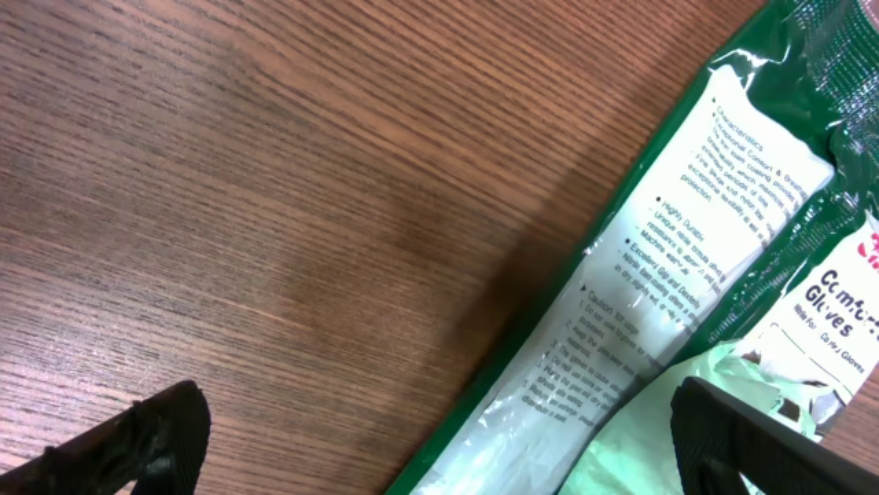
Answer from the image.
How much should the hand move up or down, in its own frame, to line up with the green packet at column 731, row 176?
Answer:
It's 3.1 cm up.
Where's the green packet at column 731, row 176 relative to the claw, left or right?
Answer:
Right, no doubt.
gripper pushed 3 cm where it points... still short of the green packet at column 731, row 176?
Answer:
Yes
